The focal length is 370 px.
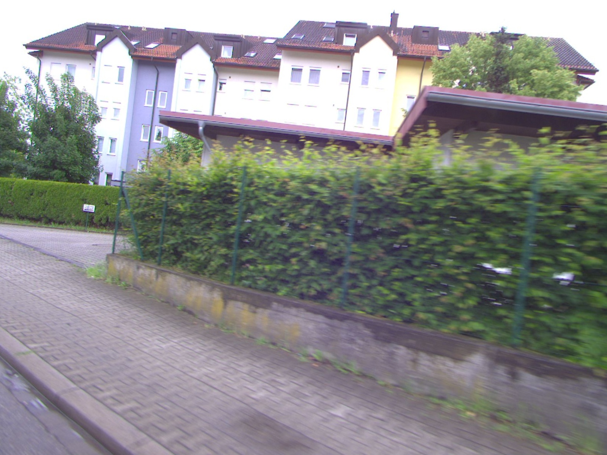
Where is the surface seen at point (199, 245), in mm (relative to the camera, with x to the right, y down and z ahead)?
(-1727, 302, 6348)

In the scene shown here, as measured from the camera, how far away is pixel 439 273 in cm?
385

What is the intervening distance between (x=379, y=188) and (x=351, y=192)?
335mm

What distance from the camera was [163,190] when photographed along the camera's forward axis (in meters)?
6.91

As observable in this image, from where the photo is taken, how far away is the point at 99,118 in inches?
1254

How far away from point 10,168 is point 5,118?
132 inches

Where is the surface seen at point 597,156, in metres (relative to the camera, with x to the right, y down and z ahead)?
(2.75, -0.64, 3.36)

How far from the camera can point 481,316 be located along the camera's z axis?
3.68 meters

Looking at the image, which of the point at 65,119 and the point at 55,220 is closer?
the point at 55,220

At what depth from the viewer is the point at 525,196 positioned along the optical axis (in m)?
3.53

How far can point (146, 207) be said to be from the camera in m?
7.17

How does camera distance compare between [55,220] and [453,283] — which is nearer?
[453,283]

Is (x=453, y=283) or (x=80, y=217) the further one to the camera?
(x=80, y=217)

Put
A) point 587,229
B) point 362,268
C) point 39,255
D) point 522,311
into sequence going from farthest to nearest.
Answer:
point 39,255
point 362,268
point 587,229
point 522,311

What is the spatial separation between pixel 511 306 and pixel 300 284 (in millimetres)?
2450

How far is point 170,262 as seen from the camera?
6732 millimetres

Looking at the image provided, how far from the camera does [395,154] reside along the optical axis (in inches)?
169

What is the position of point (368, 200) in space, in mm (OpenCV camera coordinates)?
(772, -311, 4361)

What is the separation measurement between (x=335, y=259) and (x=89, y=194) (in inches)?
671

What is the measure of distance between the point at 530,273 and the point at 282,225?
10.6 ft

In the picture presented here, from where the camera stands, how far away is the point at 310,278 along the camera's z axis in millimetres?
4821

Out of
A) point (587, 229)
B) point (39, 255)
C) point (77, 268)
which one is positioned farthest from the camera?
point (39, 255)

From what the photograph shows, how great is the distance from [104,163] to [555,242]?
3433cm
